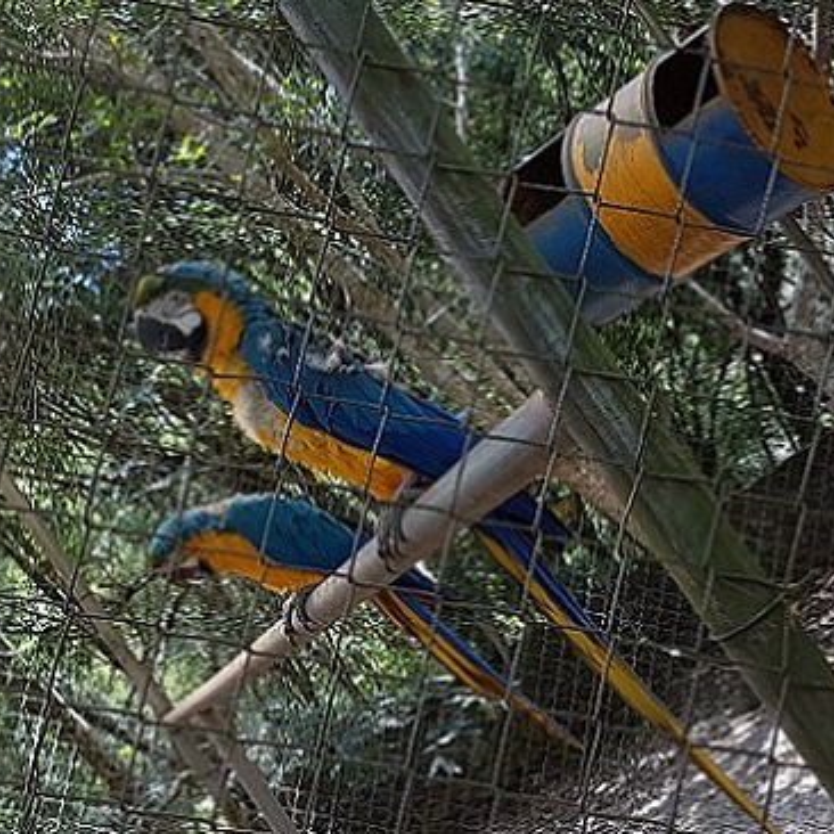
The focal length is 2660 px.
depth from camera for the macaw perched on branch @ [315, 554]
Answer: 10.0ft
